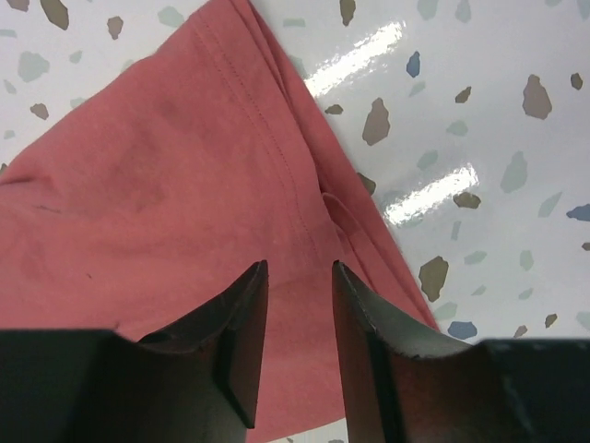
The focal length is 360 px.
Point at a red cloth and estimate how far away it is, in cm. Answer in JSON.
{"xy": [204, 166], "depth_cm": 19.9}
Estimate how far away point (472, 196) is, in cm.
18.4
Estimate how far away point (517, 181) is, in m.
0.179
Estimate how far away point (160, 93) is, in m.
0.188
